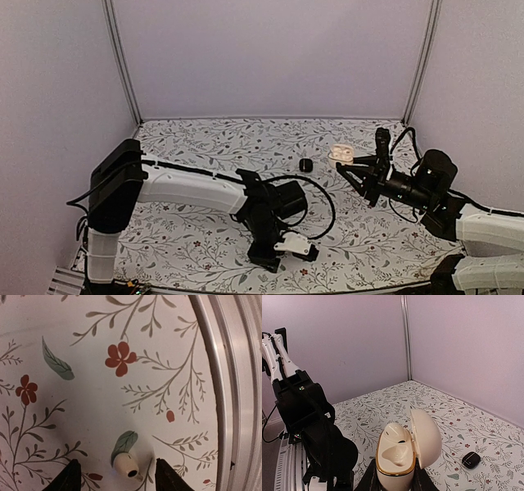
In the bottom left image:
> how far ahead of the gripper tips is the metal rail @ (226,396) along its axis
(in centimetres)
2.2 centimetres
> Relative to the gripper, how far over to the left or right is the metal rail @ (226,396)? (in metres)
0.082 metres to the right
